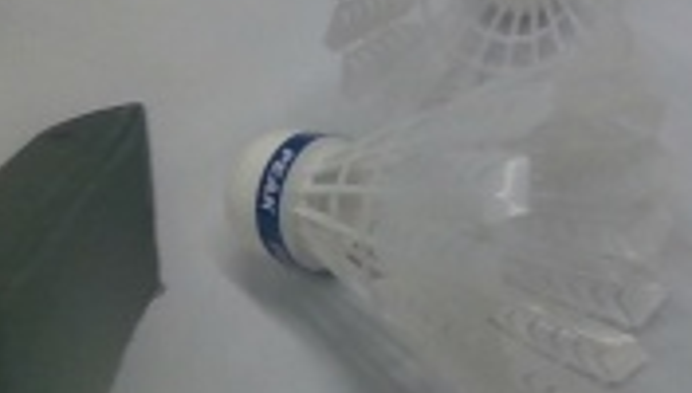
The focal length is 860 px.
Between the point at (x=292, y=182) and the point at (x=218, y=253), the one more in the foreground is the point at (x=292, y=182).
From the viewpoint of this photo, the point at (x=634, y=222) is 16.3cm away.
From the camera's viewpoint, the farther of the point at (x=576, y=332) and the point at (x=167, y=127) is the point at (x=167, y=127).
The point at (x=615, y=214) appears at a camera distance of 16.2cm.
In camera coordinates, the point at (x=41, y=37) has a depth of 23.9cm.
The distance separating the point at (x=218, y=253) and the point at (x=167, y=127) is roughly 4.4cm.
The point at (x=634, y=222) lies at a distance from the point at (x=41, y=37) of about 16.6cm.
